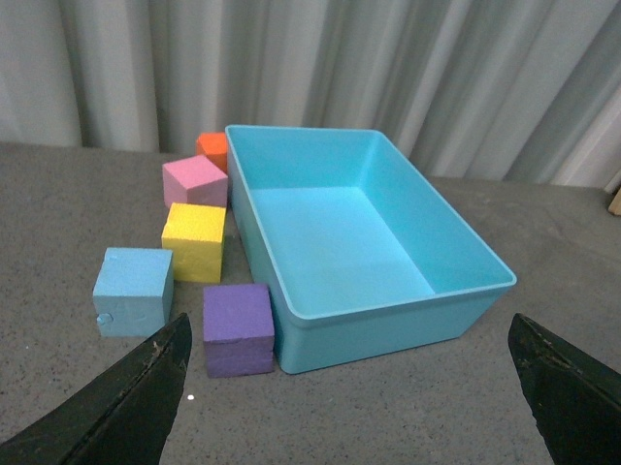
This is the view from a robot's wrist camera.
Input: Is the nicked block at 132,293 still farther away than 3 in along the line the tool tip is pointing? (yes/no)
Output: yes
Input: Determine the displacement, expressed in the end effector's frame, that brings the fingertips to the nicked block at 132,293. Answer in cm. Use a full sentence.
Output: The hand-frame displacement from the fingertips to the nicked block at 132,293 is 16.0 cm to the left, 13.4 cm down and 18.2 cm forward.
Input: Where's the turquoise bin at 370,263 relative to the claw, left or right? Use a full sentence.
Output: The turquoise bin at 370,263 is positioned to the gripper's right.
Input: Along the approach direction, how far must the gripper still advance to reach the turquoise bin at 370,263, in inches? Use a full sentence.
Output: Projected onto the approach axis, the distance from the fingertips to the turquoise bin at 370,263 comes to 13.4 in.
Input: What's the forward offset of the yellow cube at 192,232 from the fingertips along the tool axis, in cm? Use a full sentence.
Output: The forward offset of the yellow cube at 192,232 from the gripper's fingertips along the tool axis is 26.2 cm.
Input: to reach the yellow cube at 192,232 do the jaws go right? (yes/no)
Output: no
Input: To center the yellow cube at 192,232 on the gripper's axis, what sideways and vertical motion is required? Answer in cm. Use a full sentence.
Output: The in-plane displacement from the gripper axis to the yellow cube at 192,232 amounts to 12.8 cm to the left and 12.1 cm down.
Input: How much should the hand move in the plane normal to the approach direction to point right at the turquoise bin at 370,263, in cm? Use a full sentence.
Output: In the gripper's own frame, pointing the fingers straight at the turquoise bin at 370,263 calls for a shift of 6.7 cm to the right and 21.0 cm down.
